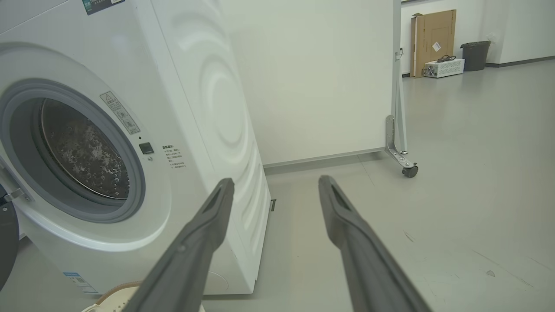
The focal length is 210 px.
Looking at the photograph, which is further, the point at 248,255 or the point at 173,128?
the point at 248,255

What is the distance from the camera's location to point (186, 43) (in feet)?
1.308

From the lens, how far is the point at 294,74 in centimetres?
87.2

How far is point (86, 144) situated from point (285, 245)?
2.230ft

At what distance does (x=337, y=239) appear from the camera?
0.272 feet

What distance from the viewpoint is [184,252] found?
6.7 cm

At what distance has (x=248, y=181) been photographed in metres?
0.655

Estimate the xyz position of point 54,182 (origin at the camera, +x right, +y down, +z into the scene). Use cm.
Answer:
(-56.0, 7.3, 50.2)

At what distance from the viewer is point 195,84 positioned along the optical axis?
0.416 metres

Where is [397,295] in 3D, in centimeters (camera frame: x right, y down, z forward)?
(3.2, 3.8, 5.6)

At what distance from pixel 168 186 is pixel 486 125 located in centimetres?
157.1

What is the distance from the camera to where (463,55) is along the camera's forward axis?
2143mm

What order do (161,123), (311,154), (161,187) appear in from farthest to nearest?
(311,154), (161,187), (161,123)

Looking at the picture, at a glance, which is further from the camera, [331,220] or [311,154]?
[311,154]

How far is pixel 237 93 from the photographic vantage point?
0.673 m

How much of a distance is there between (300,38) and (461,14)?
2.388 meters

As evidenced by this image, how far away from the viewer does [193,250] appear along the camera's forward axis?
0.224 feet

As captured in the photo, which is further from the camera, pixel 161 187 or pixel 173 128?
pixel 161 187

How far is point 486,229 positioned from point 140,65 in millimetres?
948

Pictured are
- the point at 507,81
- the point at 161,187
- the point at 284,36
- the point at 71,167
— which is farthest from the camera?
the point at 507,81

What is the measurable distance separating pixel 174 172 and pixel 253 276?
1.229 ft

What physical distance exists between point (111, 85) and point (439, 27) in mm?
2851

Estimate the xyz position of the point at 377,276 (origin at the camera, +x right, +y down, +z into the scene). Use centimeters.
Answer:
(2.9, 3.6, 6.1)
